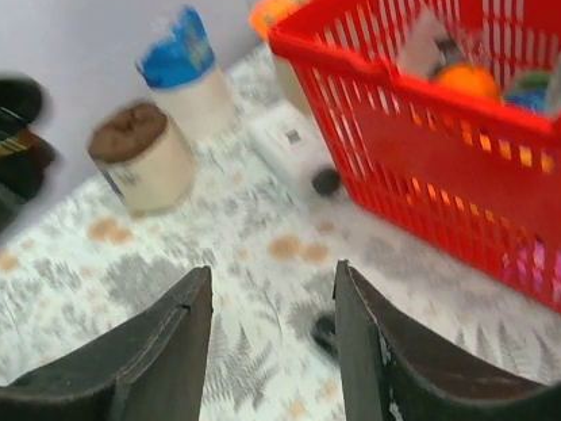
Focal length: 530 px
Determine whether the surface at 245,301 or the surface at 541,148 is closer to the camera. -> the surface at 541,148
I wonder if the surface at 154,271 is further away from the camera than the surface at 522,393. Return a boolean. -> true
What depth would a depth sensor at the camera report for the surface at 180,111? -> 0.784 meters
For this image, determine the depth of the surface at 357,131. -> 0.512 meters
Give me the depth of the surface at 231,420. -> 0.495 meters
